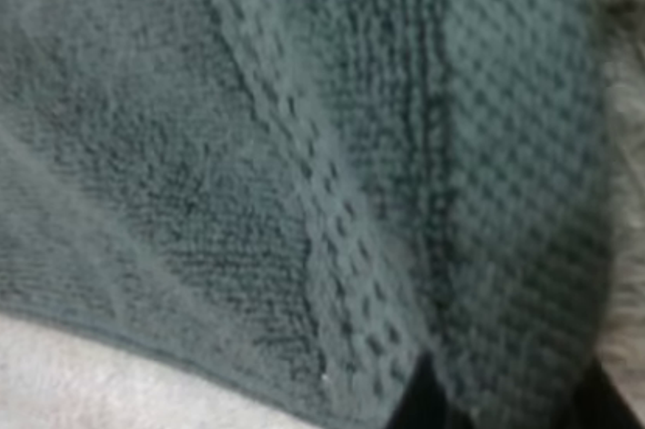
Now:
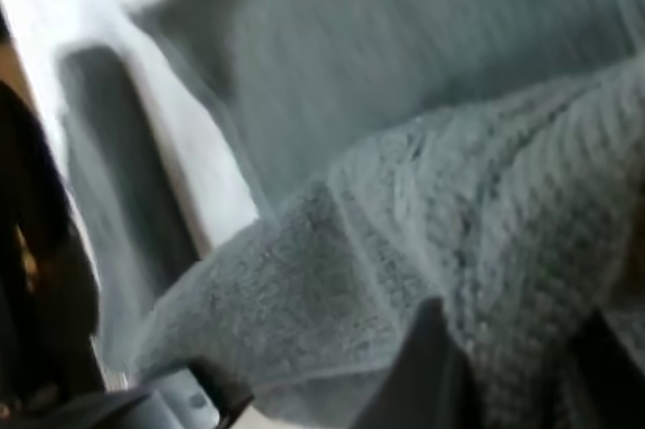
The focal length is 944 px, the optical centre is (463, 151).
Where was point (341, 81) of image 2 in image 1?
out of view
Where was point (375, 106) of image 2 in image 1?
out of view
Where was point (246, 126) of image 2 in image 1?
out of view
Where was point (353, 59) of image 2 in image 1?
out of view
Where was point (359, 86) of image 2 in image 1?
out of view
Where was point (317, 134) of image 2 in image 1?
out of view
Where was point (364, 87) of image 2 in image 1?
out of view
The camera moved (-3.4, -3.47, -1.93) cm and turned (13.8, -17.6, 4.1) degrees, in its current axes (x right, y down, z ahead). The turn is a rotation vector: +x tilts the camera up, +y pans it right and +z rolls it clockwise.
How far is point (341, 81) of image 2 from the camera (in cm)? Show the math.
In image 1: out of view, so can't triangulate
Depth by eye ≈ 29.2 cm
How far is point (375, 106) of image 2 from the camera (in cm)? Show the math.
In image 1: out of view, so can't triangulate
Depth by eye ≈ 27.9 cm
